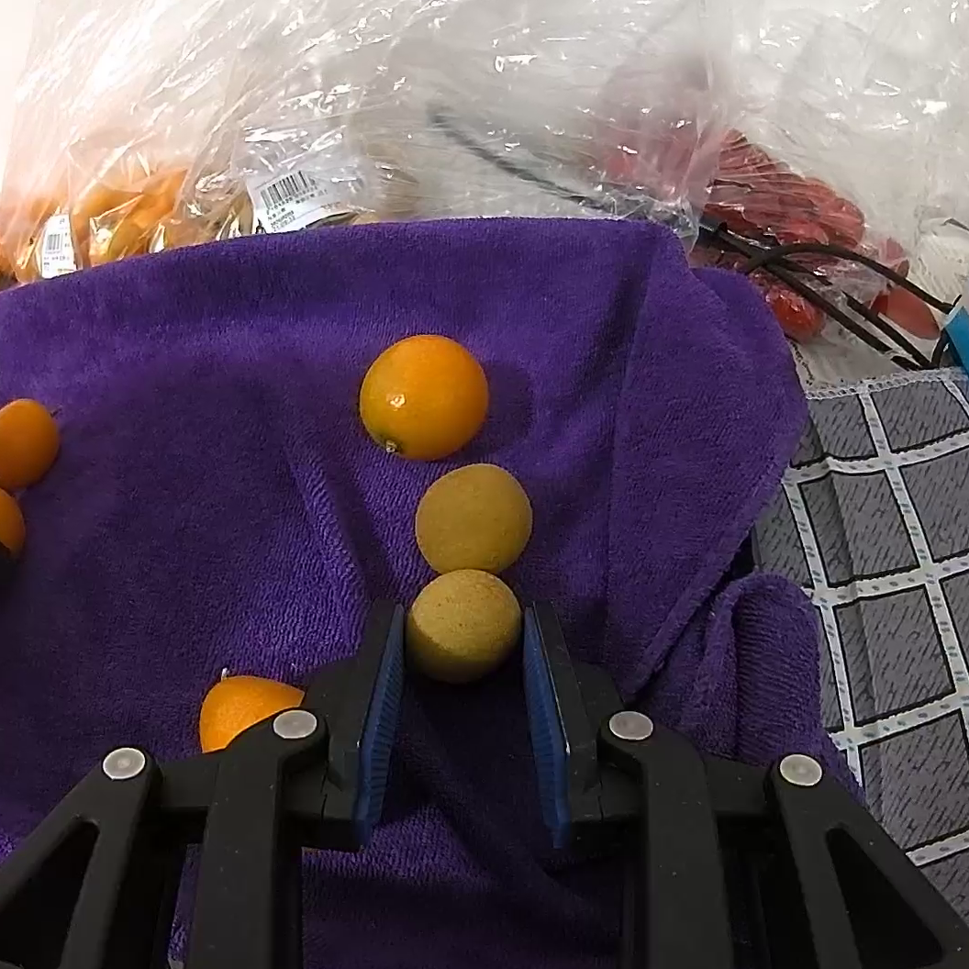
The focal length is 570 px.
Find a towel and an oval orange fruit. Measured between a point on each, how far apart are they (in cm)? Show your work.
Towel: pixel (220, 515), depth ≈ 15.5 cm
Oval orange fruit: pixel (424, 395), depth ≈ 14.0 cm
Difference in the image plane ≈ 6.9 cm
Depth difference = 15.5 − 14.0 = 1.5 cm
Straight-line distance = √(difference in the image plane² + depth difference²) = √(6.9² + 1.5²) = 7.1 cm
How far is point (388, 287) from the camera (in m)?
0.181
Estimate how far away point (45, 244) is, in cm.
24.4
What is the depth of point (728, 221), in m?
0.185
